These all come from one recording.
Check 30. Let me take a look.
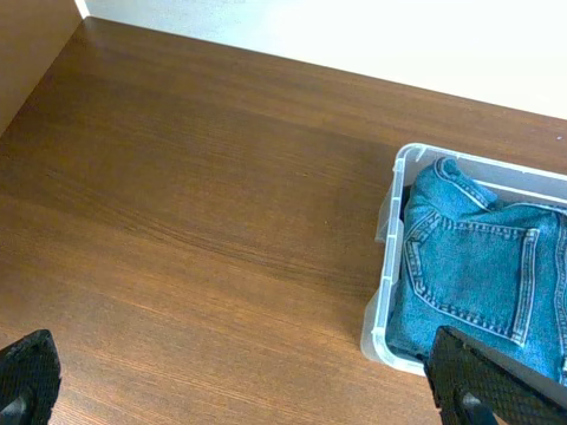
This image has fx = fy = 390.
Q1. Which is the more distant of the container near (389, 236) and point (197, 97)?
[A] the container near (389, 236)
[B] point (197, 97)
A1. [B]

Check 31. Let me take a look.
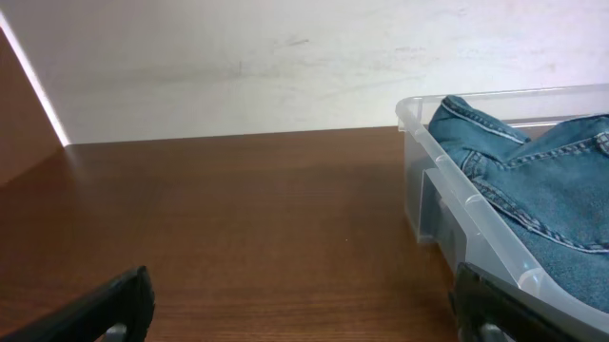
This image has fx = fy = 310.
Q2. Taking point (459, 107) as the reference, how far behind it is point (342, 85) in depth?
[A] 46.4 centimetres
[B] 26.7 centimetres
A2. [B]

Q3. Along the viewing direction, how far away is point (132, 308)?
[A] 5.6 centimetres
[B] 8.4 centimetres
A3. [B]

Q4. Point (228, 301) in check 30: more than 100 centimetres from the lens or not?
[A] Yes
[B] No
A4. [B]

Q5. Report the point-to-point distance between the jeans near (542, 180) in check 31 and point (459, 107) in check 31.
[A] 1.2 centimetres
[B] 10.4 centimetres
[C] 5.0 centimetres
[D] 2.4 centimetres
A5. [B]

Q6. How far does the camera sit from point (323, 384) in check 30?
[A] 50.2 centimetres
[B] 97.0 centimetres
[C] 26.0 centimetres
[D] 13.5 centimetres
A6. [A]

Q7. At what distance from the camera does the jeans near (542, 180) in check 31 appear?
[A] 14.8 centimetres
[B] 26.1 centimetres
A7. [B]

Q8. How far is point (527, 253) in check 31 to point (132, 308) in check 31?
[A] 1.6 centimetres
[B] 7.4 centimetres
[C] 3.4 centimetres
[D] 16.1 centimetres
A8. [D]

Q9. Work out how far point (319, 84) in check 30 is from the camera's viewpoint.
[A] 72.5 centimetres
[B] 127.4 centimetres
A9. [A]

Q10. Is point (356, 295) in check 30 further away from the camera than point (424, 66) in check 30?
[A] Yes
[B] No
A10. [B]

